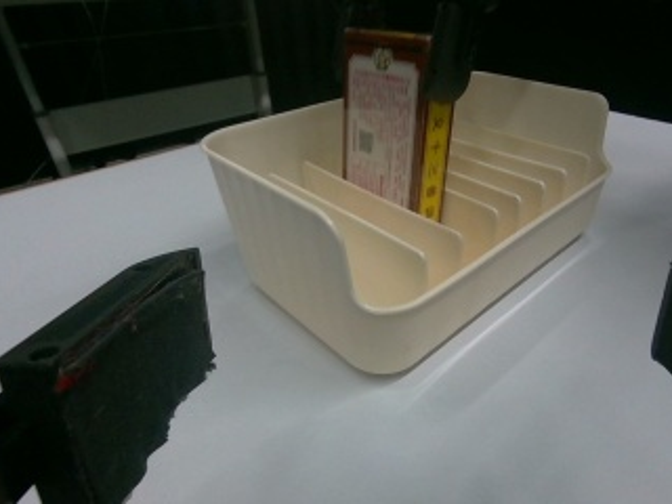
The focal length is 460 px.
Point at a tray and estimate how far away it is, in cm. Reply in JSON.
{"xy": [383, 278], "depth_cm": 22.4}
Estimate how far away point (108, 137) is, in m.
1.57
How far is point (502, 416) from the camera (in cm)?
20.4
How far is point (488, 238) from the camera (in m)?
0.24
